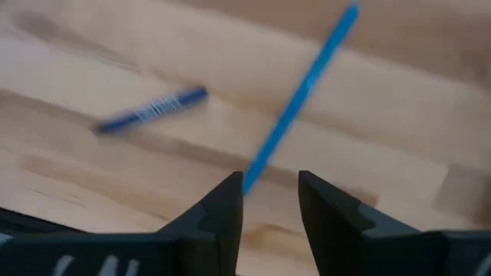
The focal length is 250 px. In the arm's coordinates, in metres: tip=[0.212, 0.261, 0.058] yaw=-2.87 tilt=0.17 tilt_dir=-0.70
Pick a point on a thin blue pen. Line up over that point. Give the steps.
Thin blue pen: pixel (166, 106)
Where the gripper would land: (274, 142)
Error right in the image ≈ -0.077 m
Error up in the image ≈ 0.026 m
Image right, in the arm's axes = (cos(yaw), sin(yaw)) = (cos(-2.87), sin(-2.87)) = (-0.963, -0.268)
Image up, in the arm's axes = (-sin(yaw), cos(yaw)) = (0.268, -0.963)
Move = error right × image right + error up × image up = -0.077 × (-0.963, -0.268) + 0.026 × (0.268, -0.963) = (0.081, -0.004) m
Target = tip + move = (0.212, 0.261) + (0.081, -0.004) = (0.293, 0.257) m
Length of the move = √(0.081² + (-0.004)²) = 0.081 m
Lined up before moving (within 0.02 m)? 0.081 ≥ 0.02, so no
